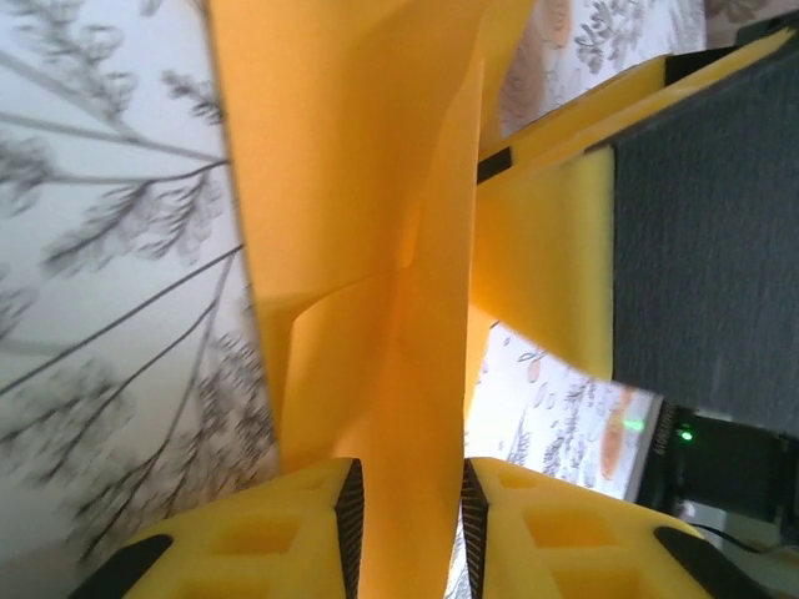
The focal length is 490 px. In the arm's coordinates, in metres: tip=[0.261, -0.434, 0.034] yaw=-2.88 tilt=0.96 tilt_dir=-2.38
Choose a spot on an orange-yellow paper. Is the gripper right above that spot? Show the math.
Orange-yellow paper: at (353, 99)
Where the gripper would land: (365, 463)
Gap right in the picture ≈ -0.003 m
Gap up in the picture ≈ 0.074 m
Picture right, in the arm's axes = (cos(yaw), sin(yaw)) = (cos(-2.88), sin(-2.88)) = (-0.966, -0.259)
Picture up, in the arm's axes = (-sin(yaw), cos(yaw)) = (0.259, -0.966)
Move = gap right · picture right + gap up · picture up = -0.003 · (-0.966, -0.259) + 0.074 · (0.259, -0.966) = (0.022, -0.071) m
New position = tip + move = (0.261, -0.434) + (0.022, -0.071) = (0.283, -0.505) m
Distance to move = √(0.022² + (-0.071)²) = 0.074 m
Lined up (within 0.02 m)? 0.074 ≥ 0.02, so no
